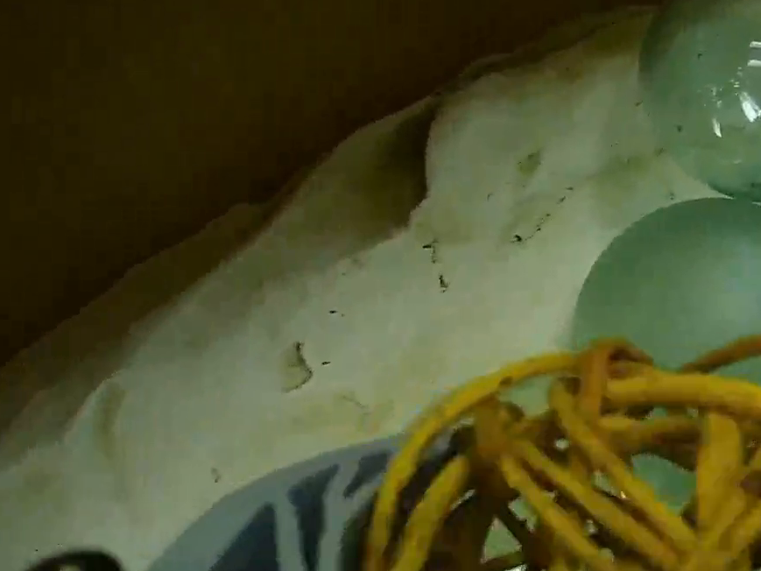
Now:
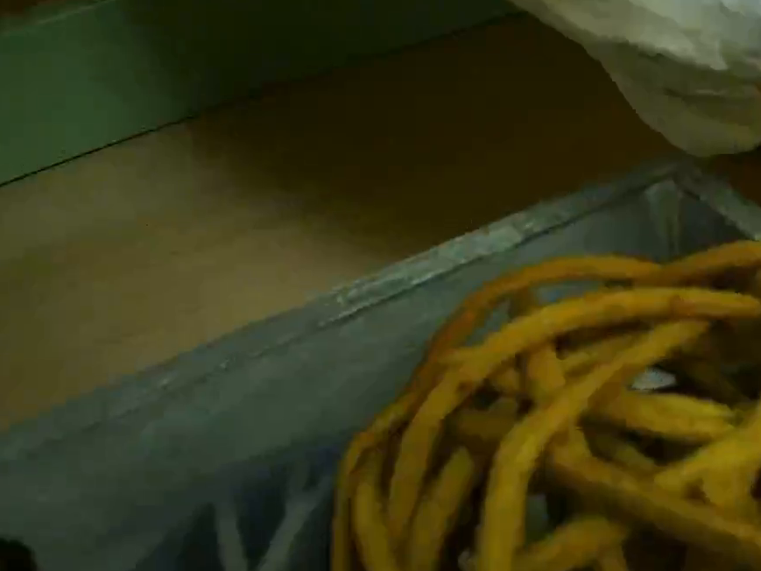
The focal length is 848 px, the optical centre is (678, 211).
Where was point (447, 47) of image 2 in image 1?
out of view
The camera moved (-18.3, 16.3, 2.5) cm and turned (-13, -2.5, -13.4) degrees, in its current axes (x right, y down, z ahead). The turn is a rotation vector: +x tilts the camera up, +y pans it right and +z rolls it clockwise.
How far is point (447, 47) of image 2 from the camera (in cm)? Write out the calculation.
In image 1: out of view, so can't triangulate
Depth ≈ 33.7 cm
